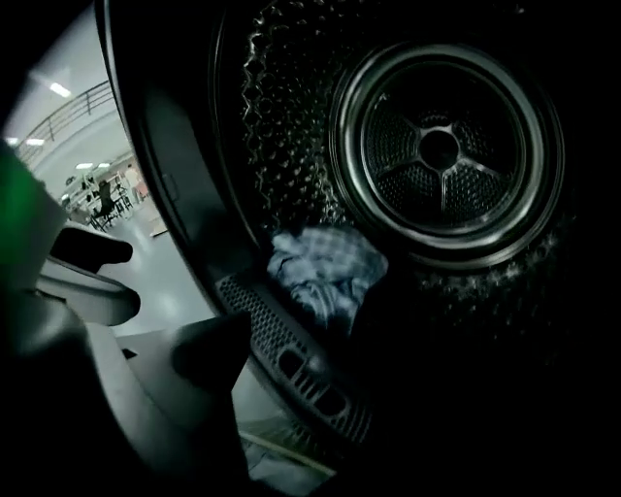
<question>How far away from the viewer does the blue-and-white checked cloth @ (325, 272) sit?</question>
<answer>7.2 inches</answer>
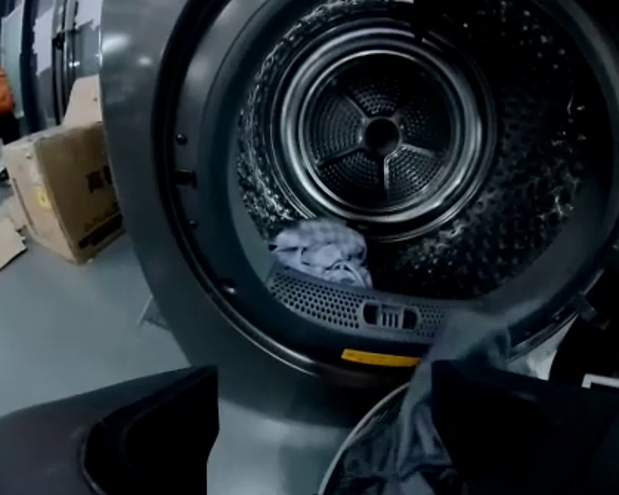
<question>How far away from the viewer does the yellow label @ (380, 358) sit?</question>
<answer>9.9 inches</answer>
